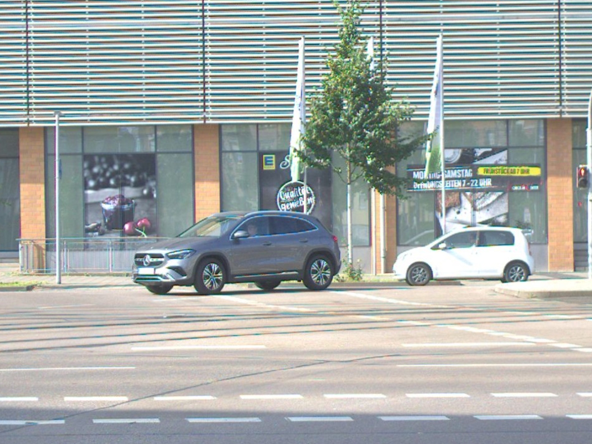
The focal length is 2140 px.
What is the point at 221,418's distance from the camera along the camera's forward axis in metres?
15.4

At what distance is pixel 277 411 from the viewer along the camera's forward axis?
1599 centimetres

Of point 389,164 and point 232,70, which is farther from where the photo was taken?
point 232,70

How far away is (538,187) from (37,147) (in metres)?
15.8

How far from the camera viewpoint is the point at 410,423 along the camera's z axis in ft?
49.8

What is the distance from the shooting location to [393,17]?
64628mm

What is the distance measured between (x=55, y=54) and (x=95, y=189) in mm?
4288

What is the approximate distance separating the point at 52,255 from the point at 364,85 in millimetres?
13964

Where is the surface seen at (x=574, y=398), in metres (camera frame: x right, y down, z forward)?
(2.21, 1.38, 16.96)

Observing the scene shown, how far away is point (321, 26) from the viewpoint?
64.8 meters

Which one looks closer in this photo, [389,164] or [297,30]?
[389,164]

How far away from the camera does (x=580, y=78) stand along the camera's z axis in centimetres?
6445

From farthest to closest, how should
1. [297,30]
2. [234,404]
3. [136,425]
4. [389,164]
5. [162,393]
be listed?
[297,30] → [389,164] → [162,393] → [234,404] → [136,425]

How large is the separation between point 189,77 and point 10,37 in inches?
222

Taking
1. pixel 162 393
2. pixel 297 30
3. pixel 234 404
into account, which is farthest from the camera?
pixel 297 30

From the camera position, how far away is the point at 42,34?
6514 cm

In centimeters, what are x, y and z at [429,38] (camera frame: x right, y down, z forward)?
(401, -548, 6462)

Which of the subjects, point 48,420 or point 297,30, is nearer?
point 48,420

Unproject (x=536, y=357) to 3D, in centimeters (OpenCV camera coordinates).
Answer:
(239, 134, 2132)

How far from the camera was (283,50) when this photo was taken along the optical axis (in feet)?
212

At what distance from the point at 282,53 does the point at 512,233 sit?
13.6m

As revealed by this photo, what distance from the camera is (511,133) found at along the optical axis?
6514cm

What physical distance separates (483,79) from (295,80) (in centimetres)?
568
